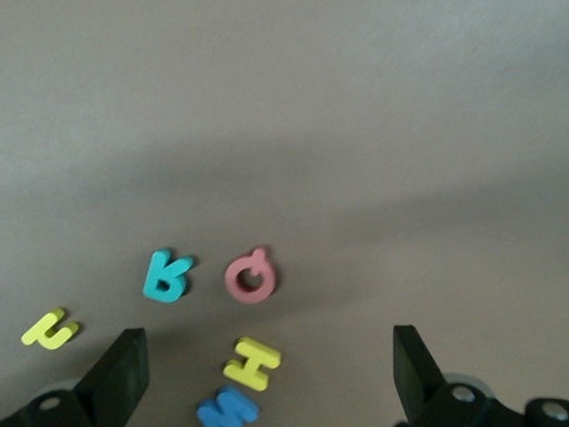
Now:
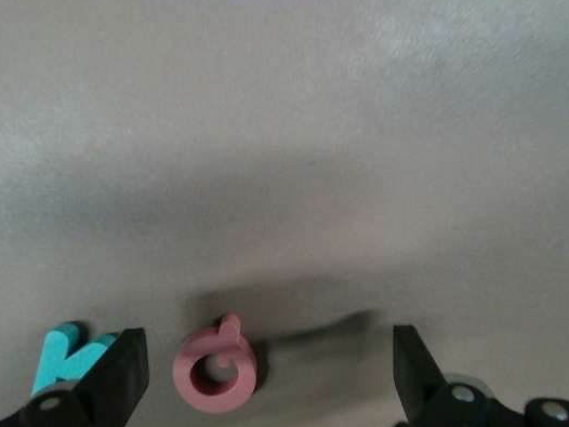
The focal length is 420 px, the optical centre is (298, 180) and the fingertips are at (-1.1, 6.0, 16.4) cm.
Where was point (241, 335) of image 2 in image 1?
[265, 258]
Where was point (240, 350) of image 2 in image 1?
[265, 266]
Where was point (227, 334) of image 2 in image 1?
[258, 256]
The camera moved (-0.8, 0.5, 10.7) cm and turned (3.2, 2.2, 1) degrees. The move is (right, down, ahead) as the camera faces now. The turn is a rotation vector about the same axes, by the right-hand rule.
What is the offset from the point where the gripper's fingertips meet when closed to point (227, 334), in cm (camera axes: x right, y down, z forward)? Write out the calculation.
Same point in image 1: (258, 256)
Lens distortion: small
With the camera's turn undone = (258, 256) rotated by (-3.2, -2.2, -1) degrees = (243, 282)
Shift in y = 282 − 334 = -52 px
Pixels from centre = 282 − 180 = 102 px
Depth = (focal length × move down − pixels from centre × move ahead) / shift = (420 × 0.5 − 102 × 10.7) / (-52) = (210 − 1091.4) / (-52) = -881.4 / (-52) = 16.9 cm
Right of the camera = (x − centre x) × depth / focal length = (227 − 298) × 16.9 / 420 = -2.9 cm
Down from the camera = (y − centre y) × depth / focal length = (334 − 180) × 16.9 / 420 = 6.2 cm
From the fingertips = (right, down, depth) − fingertips = (-2.9, 6.2, 16.9) − (-1.1, 6.0, 16.4) = (-1.8, 0.2, 0.5) cm
Between the fingers? maybe
